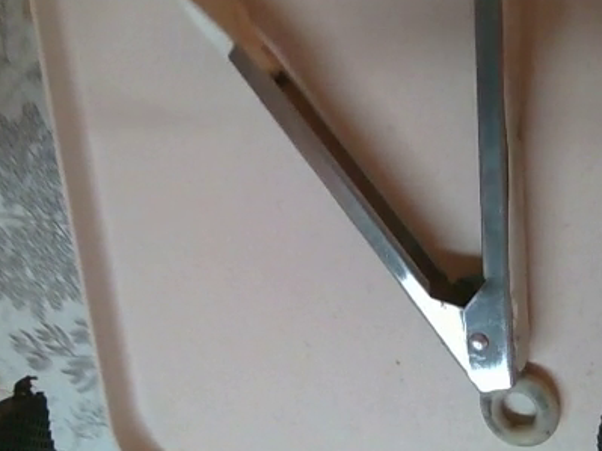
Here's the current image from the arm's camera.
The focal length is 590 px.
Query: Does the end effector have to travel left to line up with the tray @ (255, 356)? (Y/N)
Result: Y.
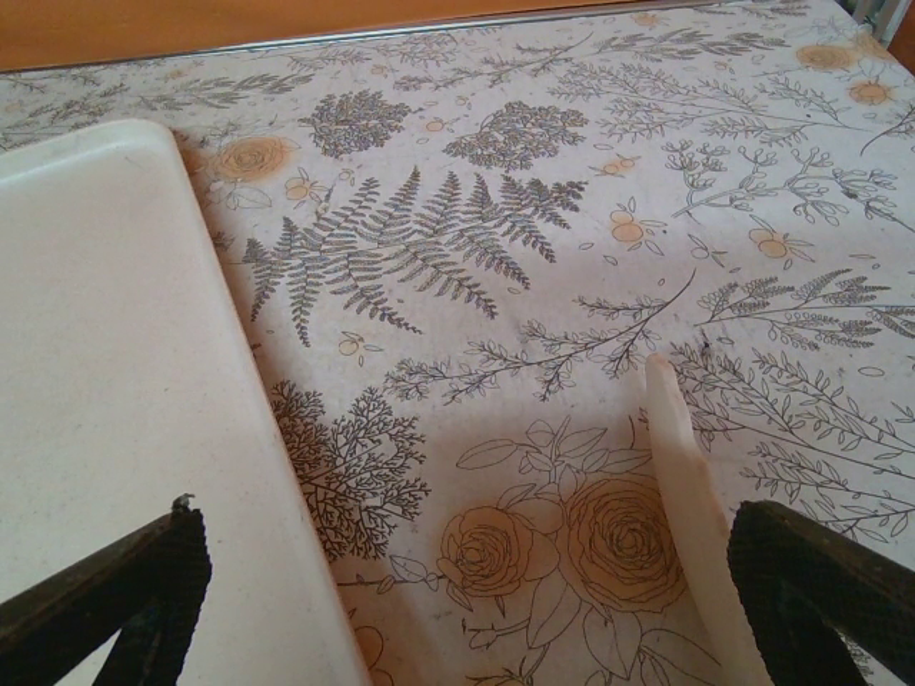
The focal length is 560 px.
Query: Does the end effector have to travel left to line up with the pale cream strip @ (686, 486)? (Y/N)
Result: N.
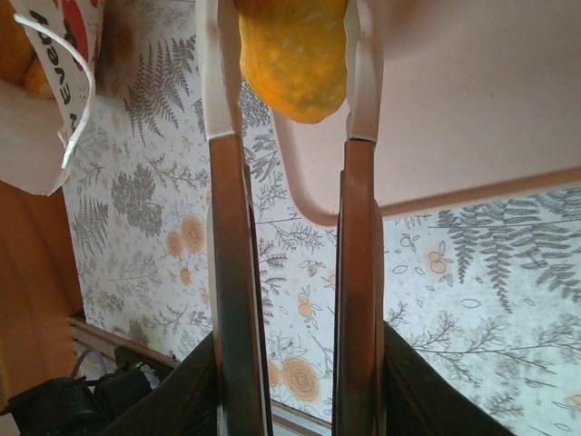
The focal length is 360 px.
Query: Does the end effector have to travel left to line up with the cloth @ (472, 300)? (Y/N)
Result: N.
